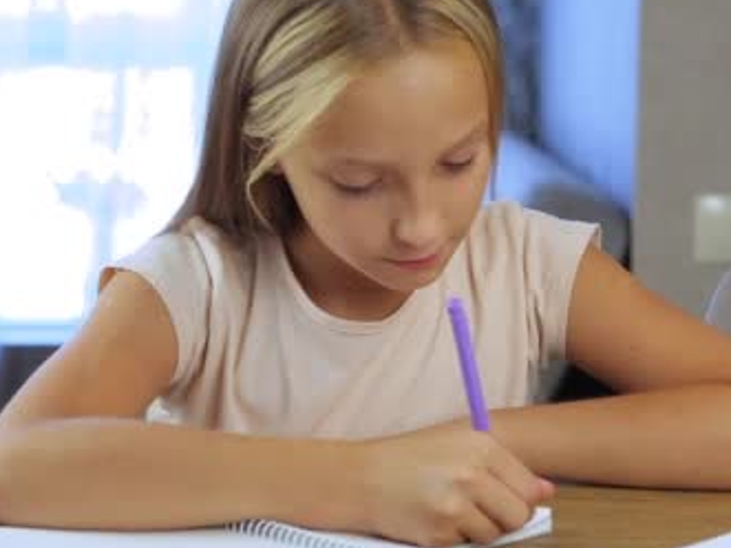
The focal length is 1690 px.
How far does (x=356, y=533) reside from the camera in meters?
0.95

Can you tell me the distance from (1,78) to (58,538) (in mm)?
2548

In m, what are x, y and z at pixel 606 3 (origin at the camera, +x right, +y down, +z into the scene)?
(0.40, -0.45, 2.79)

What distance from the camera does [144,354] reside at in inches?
49.6

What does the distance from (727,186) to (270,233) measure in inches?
54.3

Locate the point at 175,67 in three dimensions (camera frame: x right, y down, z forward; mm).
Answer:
(-380, -413, 3370)

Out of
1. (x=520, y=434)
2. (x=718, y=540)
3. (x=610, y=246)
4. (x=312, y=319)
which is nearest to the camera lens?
(x=718, y=540)

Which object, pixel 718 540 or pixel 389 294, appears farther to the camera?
pixel 389 294

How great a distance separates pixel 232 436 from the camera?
1.03m

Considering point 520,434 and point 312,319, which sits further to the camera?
point 312,319

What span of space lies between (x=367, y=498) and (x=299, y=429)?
0.40 meters

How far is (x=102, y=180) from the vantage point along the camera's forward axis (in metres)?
3.39

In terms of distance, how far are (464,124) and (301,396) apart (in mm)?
325

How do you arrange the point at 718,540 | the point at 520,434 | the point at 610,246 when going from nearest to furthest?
the point at 718,540
the point at 520,434
the point at 610,246

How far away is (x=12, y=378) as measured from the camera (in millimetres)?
3476

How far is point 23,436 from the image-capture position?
41.8 inches

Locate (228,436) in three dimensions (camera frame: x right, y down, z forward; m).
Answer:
(-0.08, 0.10, 1.03)

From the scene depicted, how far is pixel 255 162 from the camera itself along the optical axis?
124 centimetres

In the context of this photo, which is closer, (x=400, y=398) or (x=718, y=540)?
(x=718, y=540)

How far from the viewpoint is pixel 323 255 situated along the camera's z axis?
1348 mm

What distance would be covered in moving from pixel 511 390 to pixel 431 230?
357 mm

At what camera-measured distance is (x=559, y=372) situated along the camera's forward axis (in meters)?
2.37

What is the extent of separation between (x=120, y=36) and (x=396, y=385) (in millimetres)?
2130
